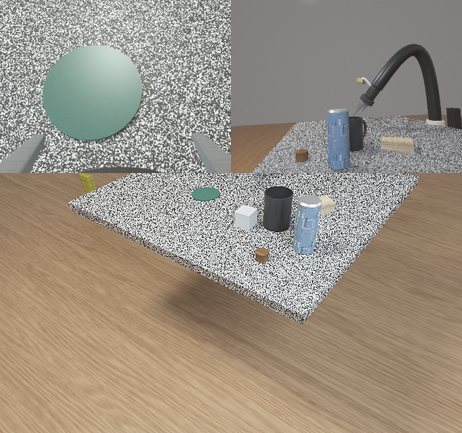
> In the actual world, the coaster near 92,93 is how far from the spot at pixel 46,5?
Close to 0.111 m.
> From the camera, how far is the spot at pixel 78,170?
About 0.227 m from the camera.
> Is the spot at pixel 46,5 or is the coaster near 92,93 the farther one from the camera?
the spot at pixel 46,5
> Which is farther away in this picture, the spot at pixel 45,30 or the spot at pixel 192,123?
The spot at pixel 45,30, it's more distant.
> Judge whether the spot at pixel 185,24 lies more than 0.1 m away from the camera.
Yes.
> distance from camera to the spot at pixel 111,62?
That's 0.253 m.
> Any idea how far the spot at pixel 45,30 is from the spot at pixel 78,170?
approx 0.140 m
